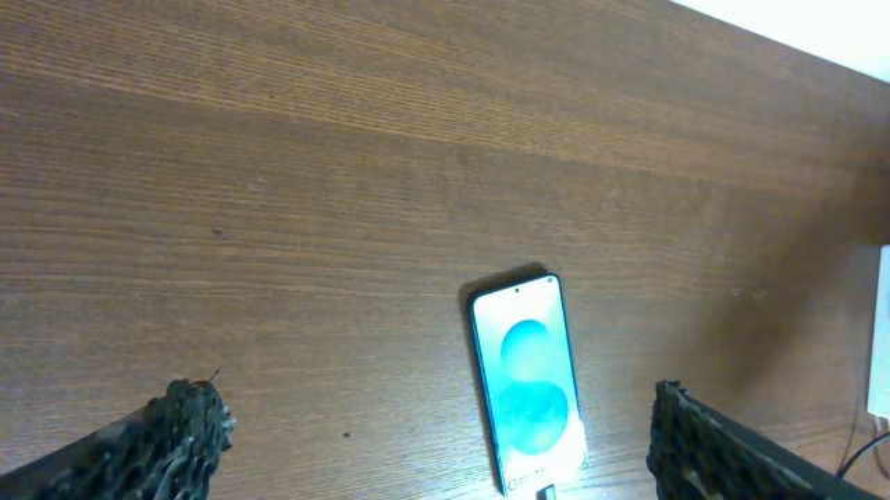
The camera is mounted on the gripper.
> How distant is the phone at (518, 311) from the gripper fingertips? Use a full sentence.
The gap between the jaw tips and the phone is about 228 millimeters.
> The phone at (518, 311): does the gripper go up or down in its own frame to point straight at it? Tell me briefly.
The gripper should go down.
